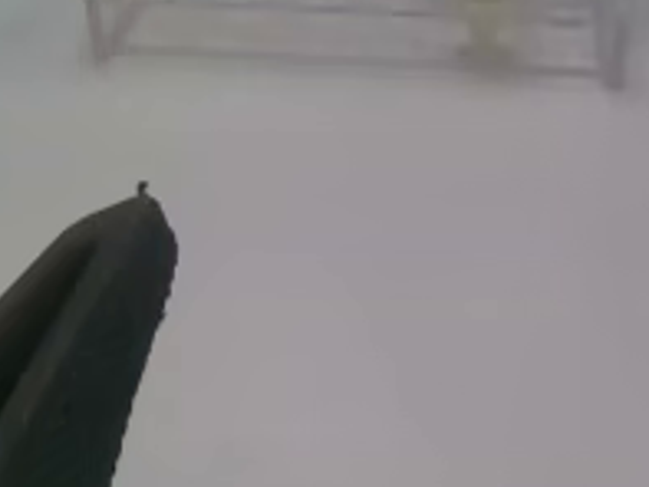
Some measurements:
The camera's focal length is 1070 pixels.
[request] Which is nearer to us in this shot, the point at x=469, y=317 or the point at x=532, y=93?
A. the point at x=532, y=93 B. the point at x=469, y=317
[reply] B. the point at x=469, y=317
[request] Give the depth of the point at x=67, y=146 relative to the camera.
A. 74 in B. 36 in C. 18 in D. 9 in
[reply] C. 18 in
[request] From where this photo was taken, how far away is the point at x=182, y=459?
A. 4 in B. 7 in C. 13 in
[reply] C. 13 in
